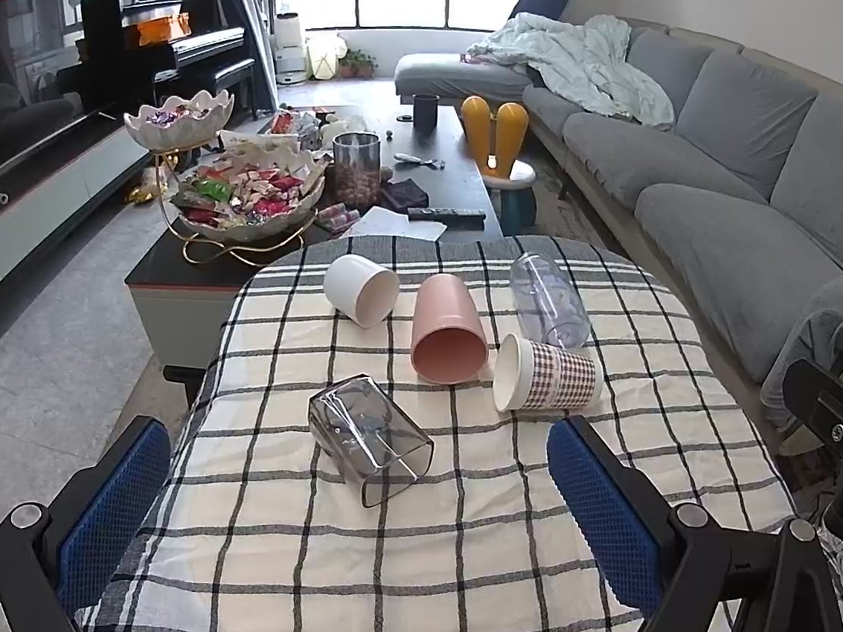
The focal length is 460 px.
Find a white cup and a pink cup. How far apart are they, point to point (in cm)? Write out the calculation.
White cup: pixel (361, 289), depth ≈ 47.4 cm
Pink cup: pixel (447, 331), depth ≈ 44.2 cm
Gap in the image plane ≈ 9.4 cm
Depth gap = 47.4 - 44.2 = 3.2 cm
Distance = sqrt(gap in the image plane^2 + depth gap^2) = sqrt(9.4^2 + 3.2^2) = 9.9 cm
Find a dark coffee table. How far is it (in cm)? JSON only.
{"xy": [437, 157], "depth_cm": 122.7}
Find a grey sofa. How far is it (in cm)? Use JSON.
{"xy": [736, 157], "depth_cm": 122.7}
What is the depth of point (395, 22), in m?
4.204
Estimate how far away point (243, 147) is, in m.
0.907
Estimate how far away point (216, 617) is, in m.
0.255
